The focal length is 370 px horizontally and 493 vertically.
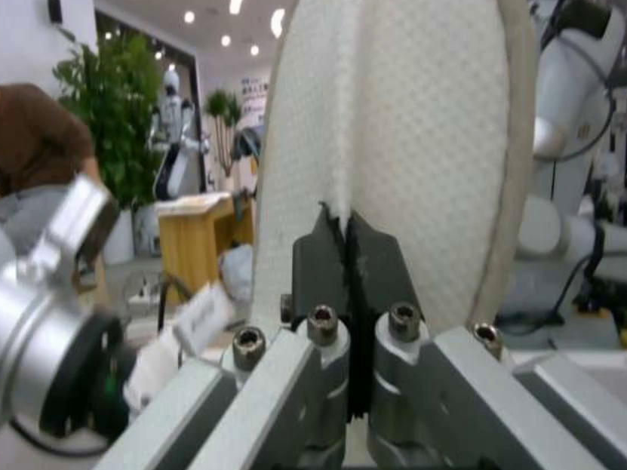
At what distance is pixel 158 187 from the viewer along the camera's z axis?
3.410 metres

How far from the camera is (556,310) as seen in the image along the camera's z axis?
90.1 centimetres

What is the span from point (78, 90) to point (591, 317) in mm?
3502

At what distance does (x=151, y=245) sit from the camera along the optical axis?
3.373 meters

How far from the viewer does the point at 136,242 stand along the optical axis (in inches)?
135.28

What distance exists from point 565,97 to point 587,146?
0.661 feet

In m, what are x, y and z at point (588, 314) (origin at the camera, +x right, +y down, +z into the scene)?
(0.705, 0.154, 0.952)

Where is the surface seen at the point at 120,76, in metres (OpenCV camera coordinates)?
(-1.821, -1.122, 3.397)

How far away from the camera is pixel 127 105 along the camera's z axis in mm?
3289

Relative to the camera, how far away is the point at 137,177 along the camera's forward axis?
3.408 m

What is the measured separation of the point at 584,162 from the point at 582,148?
0.042 m

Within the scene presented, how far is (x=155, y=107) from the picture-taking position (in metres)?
3.497

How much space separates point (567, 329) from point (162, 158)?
3371 mm

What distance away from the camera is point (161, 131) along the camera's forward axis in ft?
11.291

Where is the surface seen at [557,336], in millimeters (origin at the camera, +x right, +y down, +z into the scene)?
(597, 187, 908)

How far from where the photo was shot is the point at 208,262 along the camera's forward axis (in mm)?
1966
